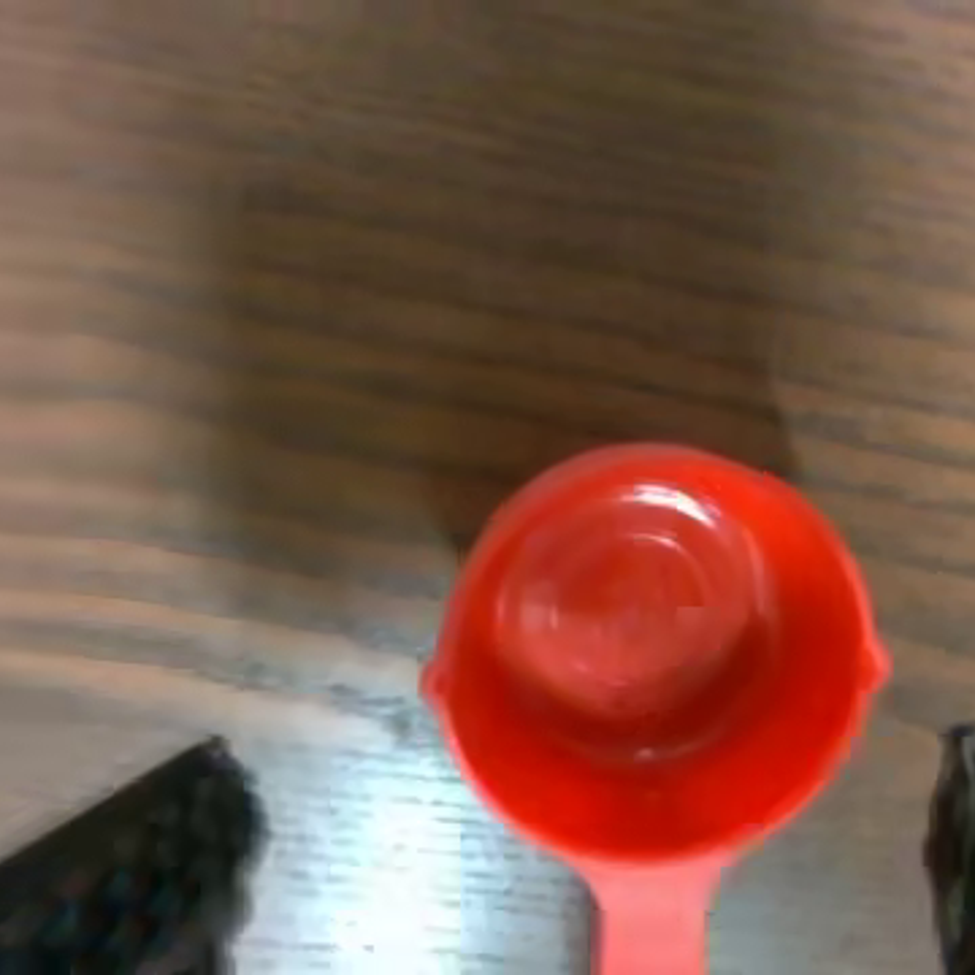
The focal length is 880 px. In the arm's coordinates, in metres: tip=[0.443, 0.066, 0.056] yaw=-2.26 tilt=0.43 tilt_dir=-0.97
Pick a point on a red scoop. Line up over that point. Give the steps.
Red scoop: at (654, 678)
Spot straight below the gripper: (552, 675)
Offset right in the image ≈ 0.018 m
Offset up in the image ≈ -0.001 m
Image right, in the arm's axes = (cos(yaw), sin(yaw)) = (cos(-2.26), sin(-2.26)) = (-0.636, -0.772)
Image up, in the arm's axes = (-sin(yaw), cos(yaw)) = (0.772, -0.636)
Move = offset right × image right + offset up × image up = 0.018 × (-0.636, -0.772) + (-0.001) × (0.772, -0.636) = (-0.012, -0.013) m
New position = tip + move = (0.443, 0.066) + (-0.012, -0.013) = (0.431, 0.053) m
Length of the move = √((-0.012)² + (-0.013)²) = 0.018 m
Already lined up (within 0.02 m)? 0.018 < 0.02, so yes
